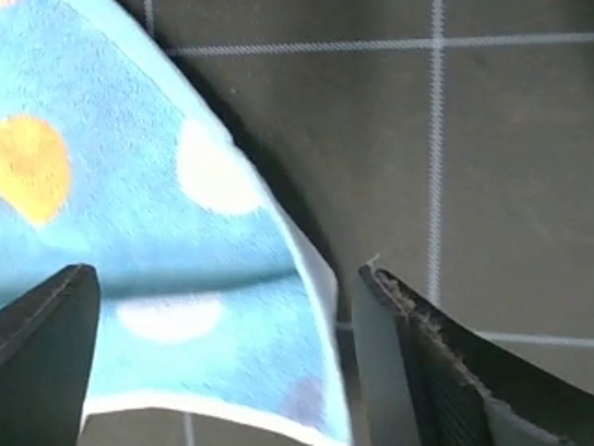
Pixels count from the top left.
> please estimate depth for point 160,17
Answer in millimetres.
It's roughly 265 mm from the lens.
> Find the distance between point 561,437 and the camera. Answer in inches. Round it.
Roughly 3 in from the viewpoint.
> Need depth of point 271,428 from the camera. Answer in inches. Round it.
About 12 in from the camera.
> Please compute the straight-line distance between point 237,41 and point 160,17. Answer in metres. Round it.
Looks like 0.03 m.
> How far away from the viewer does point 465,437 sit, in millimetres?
85 mm or so.
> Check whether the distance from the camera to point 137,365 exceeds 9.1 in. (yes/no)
Yes
